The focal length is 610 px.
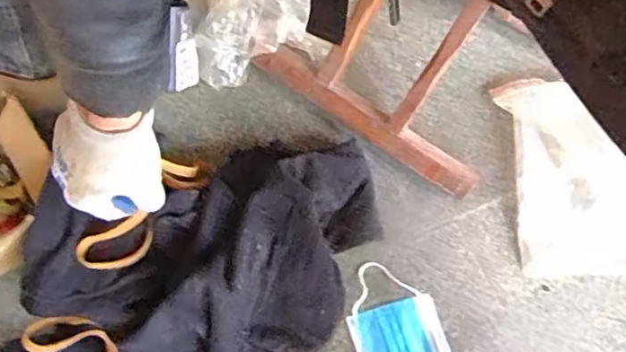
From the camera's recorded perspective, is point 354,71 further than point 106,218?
Yes

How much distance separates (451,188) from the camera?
651 mm

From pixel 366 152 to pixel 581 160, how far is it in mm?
237

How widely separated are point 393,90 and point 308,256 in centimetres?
26.1

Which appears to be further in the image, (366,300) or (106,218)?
(366,300)

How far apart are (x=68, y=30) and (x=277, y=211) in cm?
26.5

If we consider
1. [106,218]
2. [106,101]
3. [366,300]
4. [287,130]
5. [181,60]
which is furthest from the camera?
[287,130]

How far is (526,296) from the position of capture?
642 mm

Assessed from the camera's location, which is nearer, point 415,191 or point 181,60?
point 181,60

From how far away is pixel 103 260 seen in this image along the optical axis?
549 mm

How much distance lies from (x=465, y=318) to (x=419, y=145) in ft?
0.614

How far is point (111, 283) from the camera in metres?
0.550

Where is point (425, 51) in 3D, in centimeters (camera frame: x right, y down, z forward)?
(13.3, -14.7, 74.1)

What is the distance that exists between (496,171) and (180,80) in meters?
0.386

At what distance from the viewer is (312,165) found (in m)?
0.626

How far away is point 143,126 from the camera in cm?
45.3

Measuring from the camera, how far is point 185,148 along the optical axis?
2.219ft

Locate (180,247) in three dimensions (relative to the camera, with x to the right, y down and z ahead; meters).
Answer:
(-0.128, 0.069, 0.575)

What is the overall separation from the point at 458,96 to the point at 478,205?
0.135 meters

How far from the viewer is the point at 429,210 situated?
0.667 meters

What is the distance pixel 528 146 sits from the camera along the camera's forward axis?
67.6 centimetres

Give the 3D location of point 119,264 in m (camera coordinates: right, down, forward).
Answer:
(-0.181, 0.082, 0.550)

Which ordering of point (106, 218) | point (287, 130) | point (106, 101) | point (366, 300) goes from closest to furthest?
point (106, 101) → point (106, 218) → point (366, 300) → point (287, 130)
